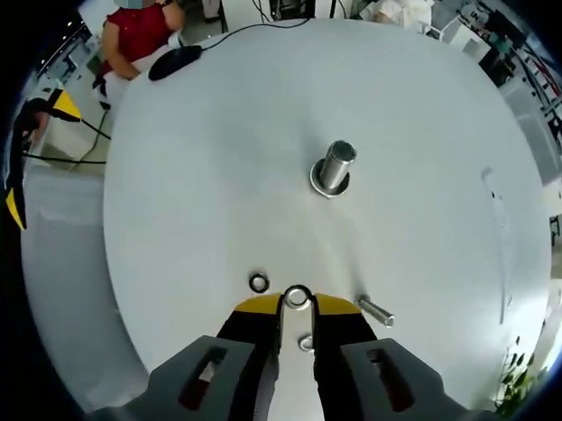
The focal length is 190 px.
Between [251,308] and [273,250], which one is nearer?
[251,308]

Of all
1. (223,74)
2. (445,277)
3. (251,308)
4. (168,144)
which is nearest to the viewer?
(251,308)

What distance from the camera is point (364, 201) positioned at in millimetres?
176

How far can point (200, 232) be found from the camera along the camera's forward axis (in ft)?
0.591

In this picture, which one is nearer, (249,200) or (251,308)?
(251,308)

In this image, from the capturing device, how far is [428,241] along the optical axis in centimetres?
16.3

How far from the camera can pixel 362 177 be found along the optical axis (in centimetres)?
18.1

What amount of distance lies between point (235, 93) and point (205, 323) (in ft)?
0.902

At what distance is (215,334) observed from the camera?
15.9 cm

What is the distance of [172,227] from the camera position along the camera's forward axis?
0.601ft

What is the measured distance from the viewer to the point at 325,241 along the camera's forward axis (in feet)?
0.562

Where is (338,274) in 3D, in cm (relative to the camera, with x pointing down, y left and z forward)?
(5.9, -5.3, 16.4)

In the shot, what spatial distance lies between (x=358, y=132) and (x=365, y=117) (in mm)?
29

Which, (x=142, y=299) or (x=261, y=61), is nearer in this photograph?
(x=142, y=299)

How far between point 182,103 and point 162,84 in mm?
101

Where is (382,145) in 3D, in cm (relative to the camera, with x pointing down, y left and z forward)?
(-7.4, -11.4, 18.7)

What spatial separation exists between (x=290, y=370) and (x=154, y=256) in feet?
0.627

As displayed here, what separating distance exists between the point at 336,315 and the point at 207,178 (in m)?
0.174

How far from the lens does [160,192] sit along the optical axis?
193mm

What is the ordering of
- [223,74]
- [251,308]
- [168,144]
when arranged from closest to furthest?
1. [251,308]
2. [168,144]
3. [223,74]

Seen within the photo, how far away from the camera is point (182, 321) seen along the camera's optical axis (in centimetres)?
16.3

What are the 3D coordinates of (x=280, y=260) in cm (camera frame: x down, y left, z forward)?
(4.6, 0.1, 17.0)

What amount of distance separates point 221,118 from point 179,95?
10.7cm
